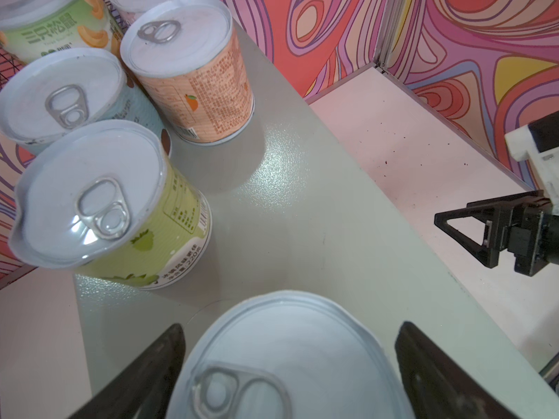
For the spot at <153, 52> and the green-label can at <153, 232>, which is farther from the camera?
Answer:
spot at <153, 52>
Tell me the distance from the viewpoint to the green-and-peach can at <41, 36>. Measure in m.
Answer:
0.154
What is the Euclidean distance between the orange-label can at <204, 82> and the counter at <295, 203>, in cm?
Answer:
9.5
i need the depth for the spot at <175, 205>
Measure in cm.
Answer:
12.4
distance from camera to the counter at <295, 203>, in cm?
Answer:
16.8
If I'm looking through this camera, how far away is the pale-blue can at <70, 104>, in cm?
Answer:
14.3
